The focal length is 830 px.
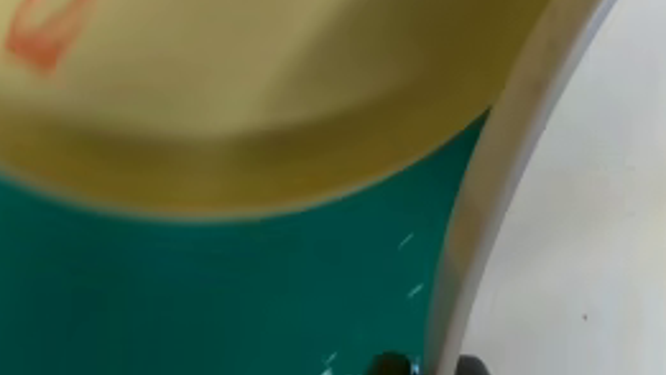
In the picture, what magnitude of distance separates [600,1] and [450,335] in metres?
0.04

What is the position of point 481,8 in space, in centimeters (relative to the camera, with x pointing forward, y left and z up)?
(20.4, -3.8, 4.5)

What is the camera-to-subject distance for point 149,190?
205mm

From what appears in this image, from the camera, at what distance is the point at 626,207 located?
98 millimetres

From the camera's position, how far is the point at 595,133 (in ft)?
0.30

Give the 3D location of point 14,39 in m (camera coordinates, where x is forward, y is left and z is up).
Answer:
(0.201, 0.074, 0.035)

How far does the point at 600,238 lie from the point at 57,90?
0.15m

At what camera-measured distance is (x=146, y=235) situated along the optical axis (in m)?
0.22

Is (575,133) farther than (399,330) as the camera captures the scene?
No

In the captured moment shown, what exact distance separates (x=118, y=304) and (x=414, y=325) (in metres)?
0.08

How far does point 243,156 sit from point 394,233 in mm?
45

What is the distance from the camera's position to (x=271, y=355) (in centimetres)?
23.0

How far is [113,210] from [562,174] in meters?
0.14

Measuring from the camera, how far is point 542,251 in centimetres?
9.7

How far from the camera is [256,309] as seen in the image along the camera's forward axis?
226mm

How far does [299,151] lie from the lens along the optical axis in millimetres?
208

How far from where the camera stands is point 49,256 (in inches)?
8.67

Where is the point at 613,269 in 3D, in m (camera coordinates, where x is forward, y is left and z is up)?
(0.102, -0.035, -0.010)

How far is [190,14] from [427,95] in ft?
0.20

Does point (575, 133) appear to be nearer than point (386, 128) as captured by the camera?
Yes

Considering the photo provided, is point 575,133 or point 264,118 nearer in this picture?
point 575,133
